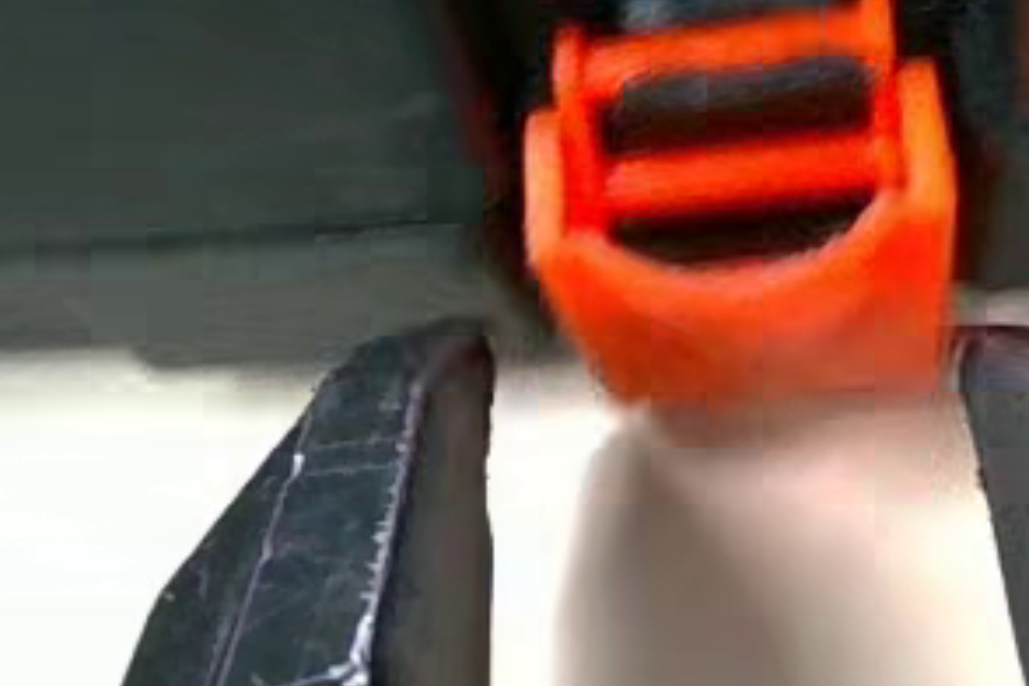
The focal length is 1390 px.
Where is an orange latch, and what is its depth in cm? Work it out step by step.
Location: (740, 180)
Edge pixels: (528, 219), (953, 179)
Span in pixels = sqrt((953 - 528)^2 + (219 - 179)^2) = 427 px
Real span: about 2.8 cm
Distance = focal length * real span / span in pixels = 1390 * 2.8 / 427 = 9.1 cm
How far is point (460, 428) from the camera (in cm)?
9.7
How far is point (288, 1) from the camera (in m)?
0.083
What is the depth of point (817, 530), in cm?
11.9
